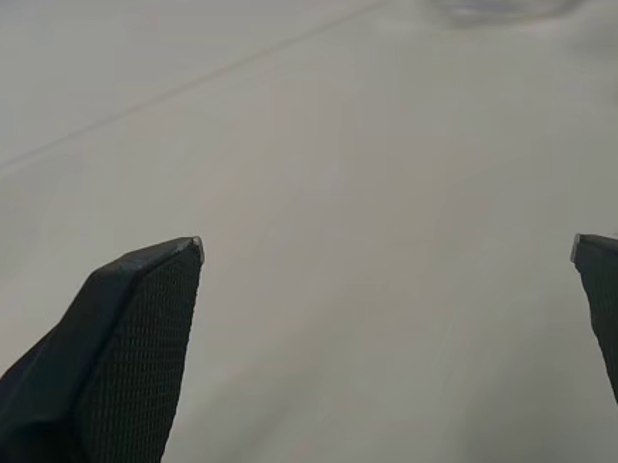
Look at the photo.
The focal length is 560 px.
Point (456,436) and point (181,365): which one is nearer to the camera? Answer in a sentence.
For point (456,436) versus point (181,365), closer to the camera is point (181,365).
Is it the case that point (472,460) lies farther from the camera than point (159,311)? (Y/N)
Y
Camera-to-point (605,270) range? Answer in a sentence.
Along the camera's viewing axis, point (605,270) is 9.1 centimetres out.
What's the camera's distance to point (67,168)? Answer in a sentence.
The distance from the camera to point (67,168) is 25.9 centimetres.
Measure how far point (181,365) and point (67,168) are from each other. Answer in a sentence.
The Euclidean distance from point (181,365) to point (67,168) measures 19.6 centimetres.
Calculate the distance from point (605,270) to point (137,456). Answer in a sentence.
The direct distance between point (605,270) and point (137,456) works out to 7.6 centimetres.
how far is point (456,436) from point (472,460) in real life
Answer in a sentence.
The direct distance between point (472,460) and point (456,436) works out to 0.8 centimetres.
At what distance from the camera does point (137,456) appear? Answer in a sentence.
The depth at point (137,456) is 7.4 centimetres.
